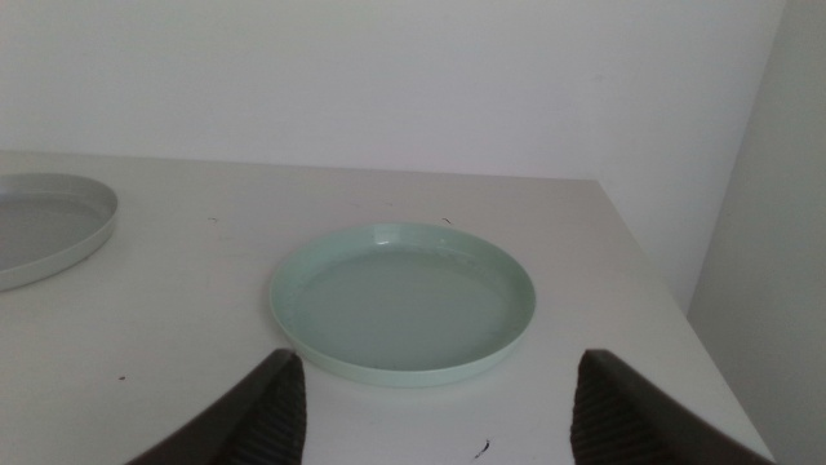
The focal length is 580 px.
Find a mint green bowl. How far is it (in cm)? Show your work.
Location: (403, 299)
Opposite edges: (271, 305), (533, 305)
Span in the image = 533 - 271 = 262 px
Physical span ~ 17.9 cm
Distance = focal length * physical span / span in the image = 580 * 17.9 / 262 = 39.6 cm
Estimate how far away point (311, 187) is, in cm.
60.1
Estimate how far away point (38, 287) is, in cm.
42.2
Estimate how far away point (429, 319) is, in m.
0.41
